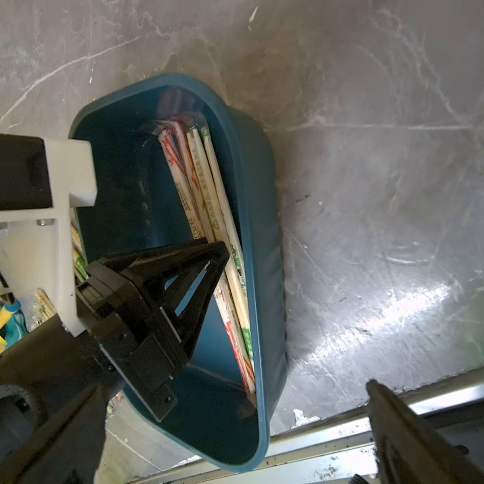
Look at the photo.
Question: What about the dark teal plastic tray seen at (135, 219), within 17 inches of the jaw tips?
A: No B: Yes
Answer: B

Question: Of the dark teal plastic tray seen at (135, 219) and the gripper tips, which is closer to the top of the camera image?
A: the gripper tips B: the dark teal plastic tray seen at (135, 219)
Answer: B

